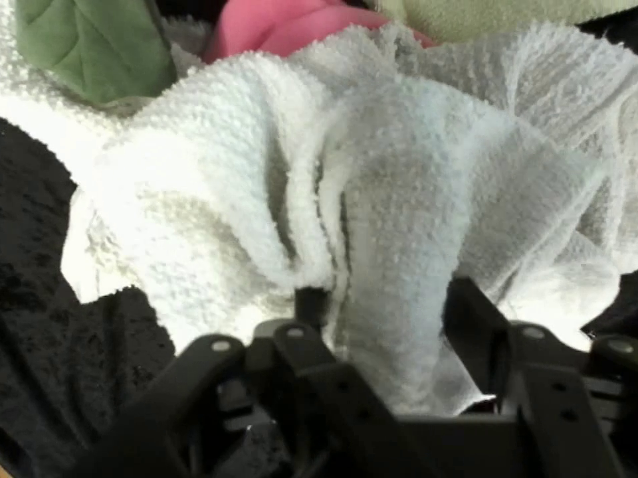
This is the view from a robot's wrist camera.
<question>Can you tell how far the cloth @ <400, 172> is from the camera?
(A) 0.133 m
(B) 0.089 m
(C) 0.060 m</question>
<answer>A</answer>
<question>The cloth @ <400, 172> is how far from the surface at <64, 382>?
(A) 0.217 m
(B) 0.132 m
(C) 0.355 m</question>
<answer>C</answer>
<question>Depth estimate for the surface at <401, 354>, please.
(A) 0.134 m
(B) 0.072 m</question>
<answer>A</answer>
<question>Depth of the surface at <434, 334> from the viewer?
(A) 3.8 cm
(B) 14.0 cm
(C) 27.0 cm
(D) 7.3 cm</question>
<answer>B</answer>
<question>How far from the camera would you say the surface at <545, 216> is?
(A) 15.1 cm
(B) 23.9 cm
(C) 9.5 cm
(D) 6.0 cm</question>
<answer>A</answer>
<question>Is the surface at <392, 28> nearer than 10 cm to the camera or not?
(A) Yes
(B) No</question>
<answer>B</answer>
